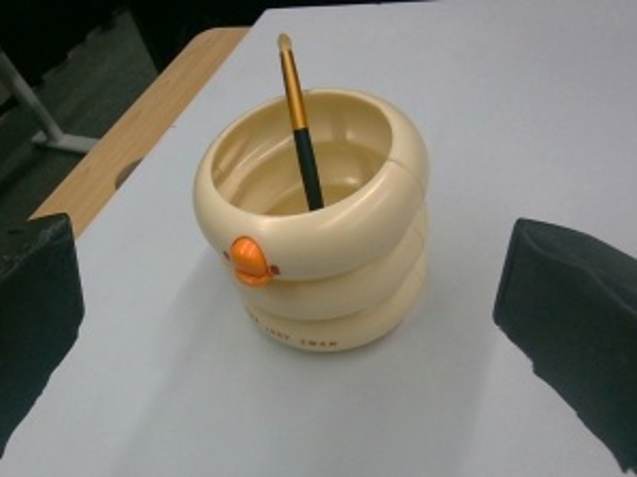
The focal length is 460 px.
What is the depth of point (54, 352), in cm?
8.4
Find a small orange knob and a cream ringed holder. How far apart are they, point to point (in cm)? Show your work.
Small orange knob: at (252, 258), depth ≈ 18.0 cm
Cream ringed holder: at (314, 233), depth ≈ 17.3 cm
Difference in the image plane ≈ 2.5 cm
Depth difference = 18.0 - 17.3 = 0.7 cm
Distance = √(difference in the image plane² + depth difference²) = √(2.5² + 0.7²) = 2.6 cm
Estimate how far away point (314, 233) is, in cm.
17.3
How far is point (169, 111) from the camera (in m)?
0.474
